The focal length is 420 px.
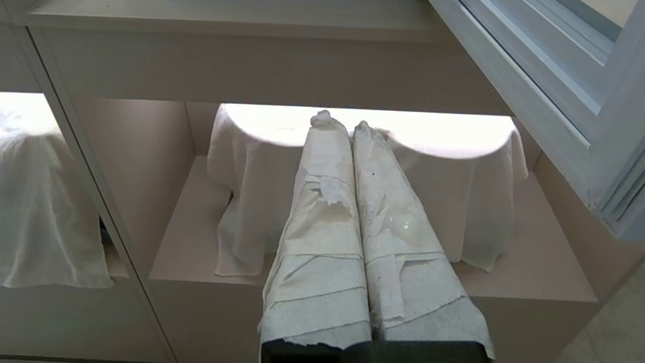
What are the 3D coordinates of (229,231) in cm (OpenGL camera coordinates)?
(-17.4, -9.1, -78.2)

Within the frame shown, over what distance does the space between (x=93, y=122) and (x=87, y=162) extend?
58 mm

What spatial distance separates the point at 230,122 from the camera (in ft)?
2.328

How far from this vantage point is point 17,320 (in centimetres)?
88.7

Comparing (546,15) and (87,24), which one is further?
(87,24)

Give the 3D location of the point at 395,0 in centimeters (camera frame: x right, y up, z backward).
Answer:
(8.1, 20.0, -45.9)

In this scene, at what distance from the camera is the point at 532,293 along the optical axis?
77.9cm

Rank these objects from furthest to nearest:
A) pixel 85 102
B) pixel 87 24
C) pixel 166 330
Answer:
1. pixel 166 330
2. pixel 85 102
3. pixel 87 24

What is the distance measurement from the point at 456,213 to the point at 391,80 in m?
0.323

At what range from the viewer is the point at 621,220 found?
0.637ft

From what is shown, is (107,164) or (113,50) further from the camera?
(107,164)

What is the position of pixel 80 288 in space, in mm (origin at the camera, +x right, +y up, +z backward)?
(-455, -200, -786)

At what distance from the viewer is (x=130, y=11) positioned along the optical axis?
1.376 feet

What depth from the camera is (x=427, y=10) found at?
444 mm

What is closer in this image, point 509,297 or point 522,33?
point 522,33

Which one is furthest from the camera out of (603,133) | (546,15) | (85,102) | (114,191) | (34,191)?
(34,191)

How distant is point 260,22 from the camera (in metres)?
0.412

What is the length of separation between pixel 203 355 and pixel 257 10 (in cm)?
82.4

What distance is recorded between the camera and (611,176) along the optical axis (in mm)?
186

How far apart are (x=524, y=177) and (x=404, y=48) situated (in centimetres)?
48.1

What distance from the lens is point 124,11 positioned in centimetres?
41.9

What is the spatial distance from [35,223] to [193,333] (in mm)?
382

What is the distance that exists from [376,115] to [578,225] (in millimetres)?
473
